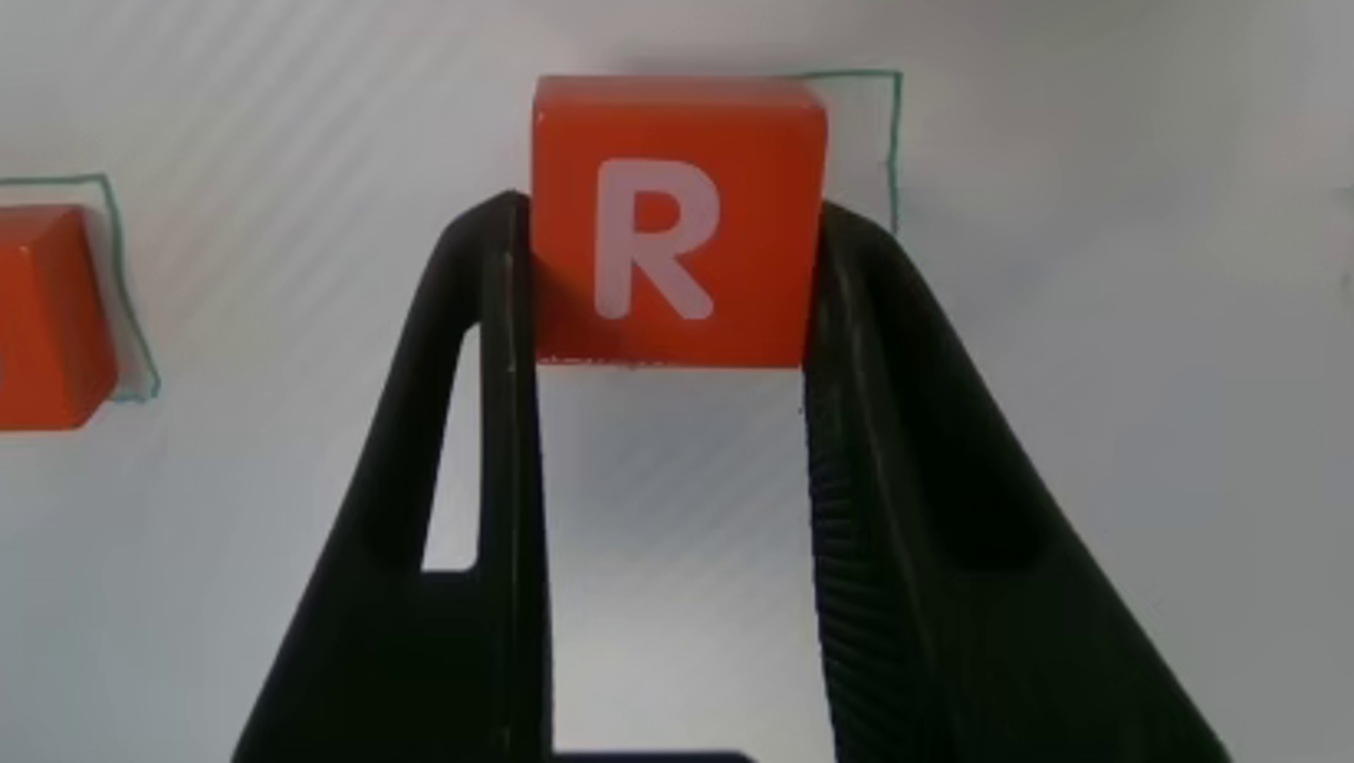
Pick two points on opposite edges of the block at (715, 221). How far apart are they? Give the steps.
Physical size ≈ 3.0 cm
Endpoints: (533, 216), (816, 225)
Apparent size = √((816 − 533)² + (225 − 216)²) = 283 px
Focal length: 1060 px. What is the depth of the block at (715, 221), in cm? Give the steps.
Distance = focal length × physical size / apparent size = 1060 × 3.0 / 283 = 11.2 cm
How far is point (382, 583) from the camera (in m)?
0.079
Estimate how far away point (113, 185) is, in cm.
15.0
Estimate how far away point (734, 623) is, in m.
0.178
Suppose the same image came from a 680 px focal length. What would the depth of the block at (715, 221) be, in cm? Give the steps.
Distance = focal length × physical size / apparent size = 680 × 3.0 / 283 = 7.2 cm
